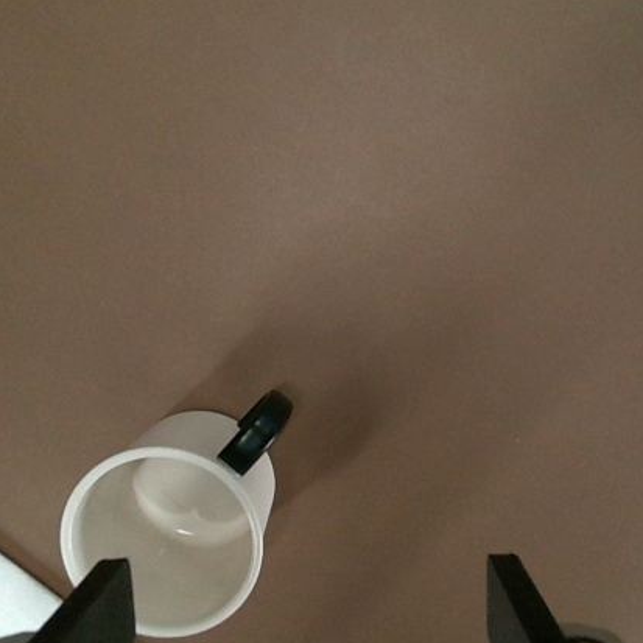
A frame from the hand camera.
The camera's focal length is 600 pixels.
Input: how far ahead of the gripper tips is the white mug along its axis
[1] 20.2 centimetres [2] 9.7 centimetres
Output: 1
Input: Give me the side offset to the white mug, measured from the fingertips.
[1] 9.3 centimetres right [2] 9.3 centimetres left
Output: 2
